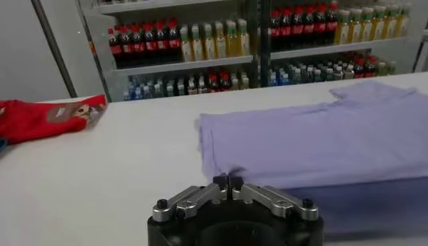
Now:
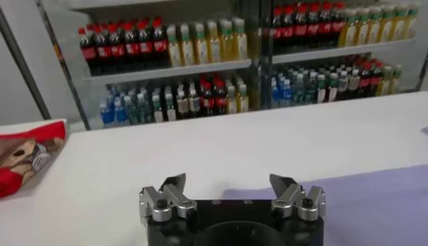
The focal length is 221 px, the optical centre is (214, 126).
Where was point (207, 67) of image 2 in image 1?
[214, 62]
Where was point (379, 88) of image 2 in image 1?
hidden
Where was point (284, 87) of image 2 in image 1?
[283, 81]
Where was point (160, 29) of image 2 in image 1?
[174, 29]
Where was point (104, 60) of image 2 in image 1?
[128, 55]
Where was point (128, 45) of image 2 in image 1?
[147, 42]
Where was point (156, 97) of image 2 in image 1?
[170, 87]
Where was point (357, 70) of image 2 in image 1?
[352, 66]
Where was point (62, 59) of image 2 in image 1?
[95, 54]
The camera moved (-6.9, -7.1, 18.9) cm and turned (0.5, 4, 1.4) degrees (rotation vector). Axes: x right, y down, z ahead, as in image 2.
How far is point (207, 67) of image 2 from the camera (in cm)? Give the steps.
Same point in image 1: (214, 62)
Lens distortion: small
Corrected for the turn = (214, 62) rotated by (-0.5, -4, -1.4) degrees = (197, 64)
Shift in x = 197 - 207 = -10 px
Pixels from centre = 197 - 214 = -17 px
Depth = (focal length × move right - pixels from centre × move ahead) / shift = (221 × (-6.9) - (-17) × 18.9) / (-10) = (-1524.9 - (-321.3)) / (-10) = -1203.6 / (-10) = 120.4 cm
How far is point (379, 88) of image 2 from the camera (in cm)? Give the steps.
Same point in image 1: hidden, so can't triangulate
Estimated depth ≈ 139.8 cm
